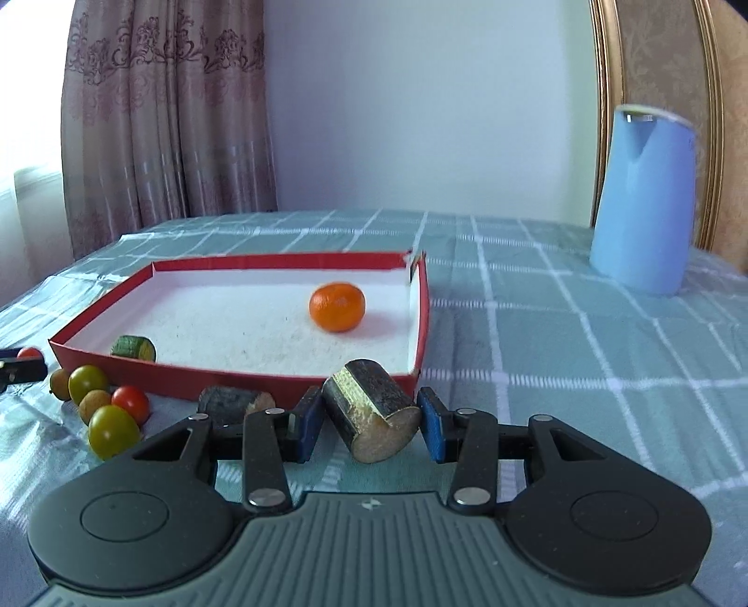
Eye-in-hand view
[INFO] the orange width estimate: 5 centimetres
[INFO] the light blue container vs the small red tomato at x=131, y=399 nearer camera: the small red tomato
